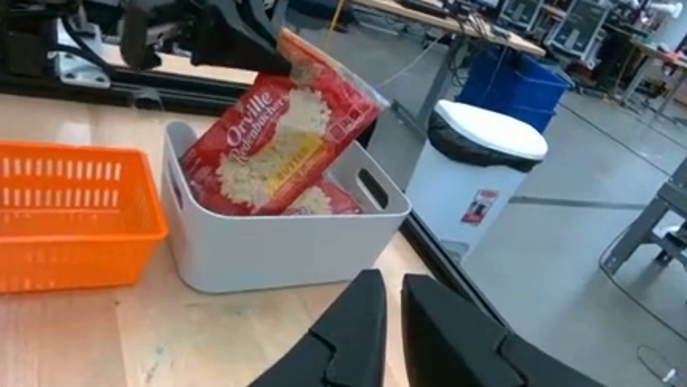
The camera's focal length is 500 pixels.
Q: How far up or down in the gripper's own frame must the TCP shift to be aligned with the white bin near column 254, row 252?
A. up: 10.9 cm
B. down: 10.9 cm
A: B
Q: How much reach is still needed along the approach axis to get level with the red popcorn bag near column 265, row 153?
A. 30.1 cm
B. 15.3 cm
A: A
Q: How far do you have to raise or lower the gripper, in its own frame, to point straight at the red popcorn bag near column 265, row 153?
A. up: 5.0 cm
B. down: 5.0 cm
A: B
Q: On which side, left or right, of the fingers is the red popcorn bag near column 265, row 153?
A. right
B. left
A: B
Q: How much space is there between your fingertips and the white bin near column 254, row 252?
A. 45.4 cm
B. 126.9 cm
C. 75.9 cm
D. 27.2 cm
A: D
